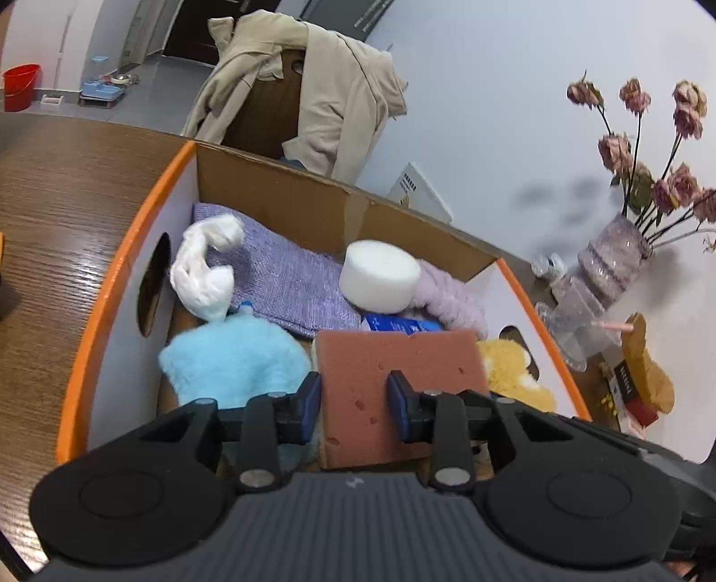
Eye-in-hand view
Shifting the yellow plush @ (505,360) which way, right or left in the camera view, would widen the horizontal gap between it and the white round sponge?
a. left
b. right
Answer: b
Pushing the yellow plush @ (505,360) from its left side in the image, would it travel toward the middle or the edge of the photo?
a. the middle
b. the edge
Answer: b
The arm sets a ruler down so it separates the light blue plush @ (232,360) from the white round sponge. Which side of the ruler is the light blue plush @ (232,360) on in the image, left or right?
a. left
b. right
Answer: a
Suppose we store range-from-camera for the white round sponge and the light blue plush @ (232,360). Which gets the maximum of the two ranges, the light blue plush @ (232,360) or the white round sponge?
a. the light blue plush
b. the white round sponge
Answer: b
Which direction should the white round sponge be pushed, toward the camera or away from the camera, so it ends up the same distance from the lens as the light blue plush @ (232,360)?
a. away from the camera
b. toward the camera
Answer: b
